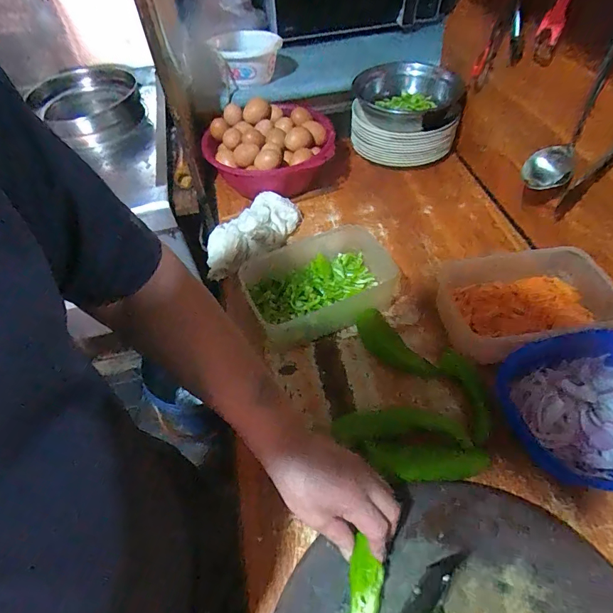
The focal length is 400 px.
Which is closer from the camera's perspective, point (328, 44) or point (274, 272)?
point (274, 272)

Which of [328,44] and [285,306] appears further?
[328,44]

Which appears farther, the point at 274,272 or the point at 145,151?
the point at 145,151

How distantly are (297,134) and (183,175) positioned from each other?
0.27 metres

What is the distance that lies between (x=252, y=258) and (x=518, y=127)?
54.2 cm

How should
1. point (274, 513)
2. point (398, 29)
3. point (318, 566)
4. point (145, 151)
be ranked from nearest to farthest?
1. point (318, 566)
2. point (274, 513)
3. point (398, 29)
4. point (145, 151)

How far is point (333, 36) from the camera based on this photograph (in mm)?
944

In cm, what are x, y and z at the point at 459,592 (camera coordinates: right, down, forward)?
(14.3, 26.8, 37.1)

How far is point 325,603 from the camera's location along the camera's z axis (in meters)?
0.37

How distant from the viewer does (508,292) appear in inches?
23.43

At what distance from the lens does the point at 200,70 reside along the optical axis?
850mm

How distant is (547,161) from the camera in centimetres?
56.5

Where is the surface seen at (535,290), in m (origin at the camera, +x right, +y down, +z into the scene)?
(0.350, -0.024, 0.605)

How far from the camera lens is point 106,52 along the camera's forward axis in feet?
4.10

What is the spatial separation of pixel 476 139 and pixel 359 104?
0.26 metres

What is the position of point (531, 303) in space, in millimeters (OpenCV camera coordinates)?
(332, -5, 585)

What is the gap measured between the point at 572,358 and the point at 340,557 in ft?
1.23

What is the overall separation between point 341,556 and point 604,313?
19.18 inches

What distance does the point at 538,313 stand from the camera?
57.0 centimetres

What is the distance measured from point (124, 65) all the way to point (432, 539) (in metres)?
1.47

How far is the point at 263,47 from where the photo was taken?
0.80 metres

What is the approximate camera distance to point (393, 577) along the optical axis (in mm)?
381

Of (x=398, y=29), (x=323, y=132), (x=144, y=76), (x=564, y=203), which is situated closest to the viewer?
(x=564, y=203)
